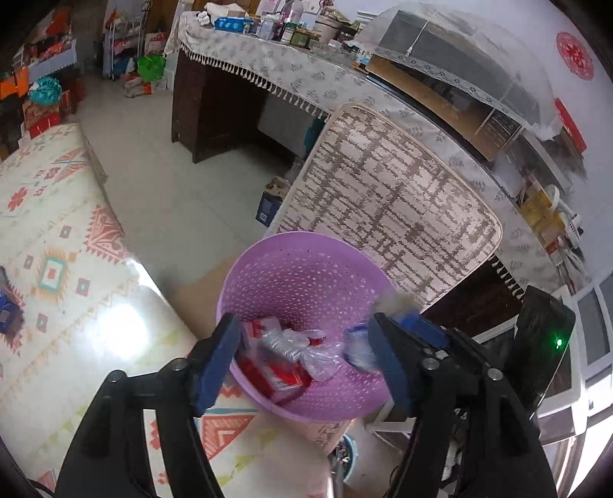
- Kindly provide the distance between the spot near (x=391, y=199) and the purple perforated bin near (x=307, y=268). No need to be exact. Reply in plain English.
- Roughly 218 millimetres in a straight line.
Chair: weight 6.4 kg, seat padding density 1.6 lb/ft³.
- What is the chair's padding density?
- 1.6 lb/ft³
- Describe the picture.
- A black gripper reaches over a purple perforated bin holding crumpled wrappers, between a patterned tablecloth and a cluttered cloth-covered sideboard, with a chair beside it.
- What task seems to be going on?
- Putting items into a bin
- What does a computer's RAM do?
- It temporarily holds the data and programs the computer is using.
